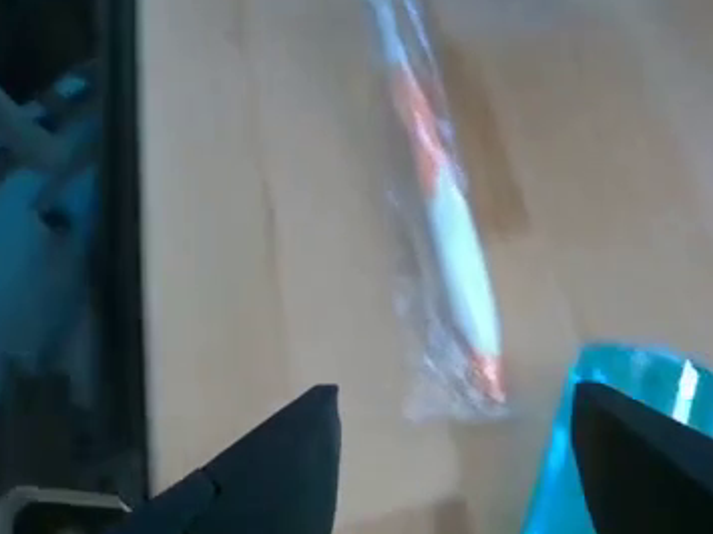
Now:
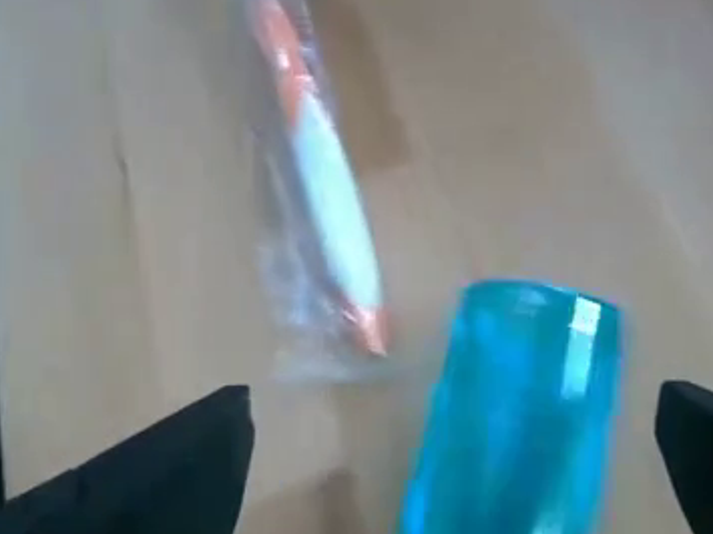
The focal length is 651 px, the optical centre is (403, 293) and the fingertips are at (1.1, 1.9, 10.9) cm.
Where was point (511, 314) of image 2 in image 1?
[622, 371]
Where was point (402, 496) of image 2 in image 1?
[521, 529]
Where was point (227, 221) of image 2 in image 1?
[367, 270]
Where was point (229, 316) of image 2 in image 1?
[365, 353]
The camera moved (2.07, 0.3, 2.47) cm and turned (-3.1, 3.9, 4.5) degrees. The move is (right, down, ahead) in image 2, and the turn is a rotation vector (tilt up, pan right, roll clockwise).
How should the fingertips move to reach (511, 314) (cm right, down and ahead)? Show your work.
Match in image 1: (622, 371)
Lens distortion: small
Corrected for the turn = (622, 371) rotated by (3.1, -3.9, -4.5) degrees = (577, 319)
Disparity in x = 577 − 511 = 66 px
Pixels from centre = 577 − 403 = 174 px
Depth = (focal length × move right − pixels from centre × move ahead) ÷ disparity = (651 × 2.07 − 174 × 2.47) ÷ 66 = (1347.57 − 429.78) ÷ 66 = 917.79 ÷ 66 = 13.9 cm
Right of the camera = (x − centre x) × depth ÷ focal length = (511 − 403) × 13.9 ÷ 651 = 2.3 cm
Down from the camera = (y − centre y) × depth ÷ focal length = (314 − 293) × 13.9 ÷ 651 = 0.4 cm
From the fingertips = (right, down, depth) − fingertips = (2.3, 0.4, 13.9) − (1.1, 1.9, 10.9) = (1.2, -1.5, 3.0) cm
Is that point where the fingertips would close? no
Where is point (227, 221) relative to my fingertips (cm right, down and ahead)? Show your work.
Match in image 1: (367, 270)
Lens distortion: small
Corrected for the turn = (367, 270) rotated by (3.1, -3.9, -4.5) degrees = (319, 239)
Disparity in x = 319 − 227 = 92 px
Pixels from centre = 319 − 403 = -84 px
Depth = (focal length × move right − pixels from centre × move ahead) ÷ disparity = (651 × 2.07 − (-84) × 2.47) ÷ 92 = (1347.57 − (-207.48)) ÷ 92 = 1555.05 ÷ 92 = 16.9 cm
Right of the camera = (x − centre x) × depth ÷ focal length = (227 − 403) × 16.9 ÷ 651 = -4.6 cm
Down from the camera = (y − centre y) × depth ÷ focal length = (221 − 293) × 16.9 ÷ 651 = -1.9 cm
From the fingertips = (right, down, depth) − fingertips = (-4.6, -1.9, 16.9) − (1.1, 1.9, 10.9) = (-5.7, -3.8, 6.0) cm
Is that point where the fingertips would close? no
